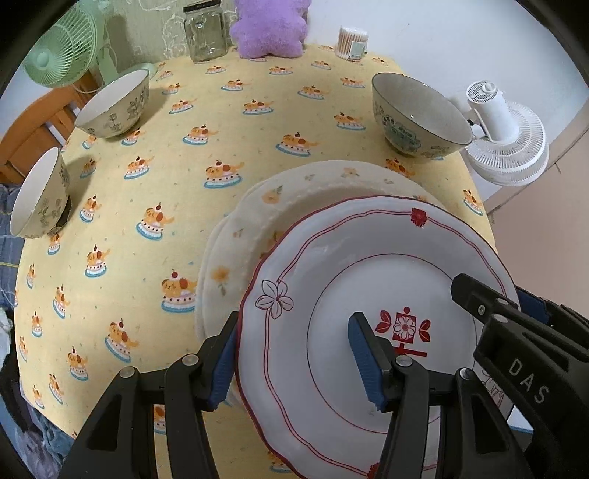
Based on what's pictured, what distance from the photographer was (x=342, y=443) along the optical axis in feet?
0.281

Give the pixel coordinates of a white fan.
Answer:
[504,140]

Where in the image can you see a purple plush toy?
(270, 29)

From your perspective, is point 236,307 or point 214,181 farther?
point 214,181

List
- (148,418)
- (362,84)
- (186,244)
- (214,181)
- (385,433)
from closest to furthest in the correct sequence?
(148,418), (385,433), (186,244), (214,181), (362,84)

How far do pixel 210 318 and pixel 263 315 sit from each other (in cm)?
3.9

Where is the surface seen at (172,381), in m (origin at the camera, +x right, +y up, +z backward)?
(-0.043, -0.043, -0.061)

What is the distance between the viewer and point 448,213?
0.127 m

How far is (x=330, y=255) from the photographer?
12.7 cm

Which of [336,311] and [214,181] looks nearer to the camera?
[336,311]

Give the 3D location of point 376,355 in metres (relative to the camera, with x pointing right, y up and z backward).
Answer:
(0.031, -0.039, -0.080)

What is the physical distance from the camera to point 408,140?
0.585ft

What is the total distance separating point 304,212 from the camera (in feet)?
0.483

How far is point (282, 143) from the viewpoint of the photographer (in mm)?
217

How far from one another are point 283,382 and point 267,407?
15 millimetres

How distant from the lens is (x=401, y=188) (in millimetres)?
158

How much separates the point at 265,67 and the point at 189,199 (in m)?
0.277

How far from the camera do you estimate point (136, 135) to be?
21.8 centimetres

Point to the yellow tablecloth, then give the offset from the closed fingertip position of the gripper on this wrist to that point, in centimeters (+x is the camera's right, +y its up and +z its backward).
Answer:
(147, 177), offset (-16.4, 12.3, -6.6)

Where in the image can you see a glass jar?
(204, 33)

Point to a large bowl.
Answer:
[416,114]

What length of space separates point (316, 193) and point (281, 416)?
5.33 inches

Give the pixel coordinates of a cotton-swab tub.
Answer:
(351, 42)
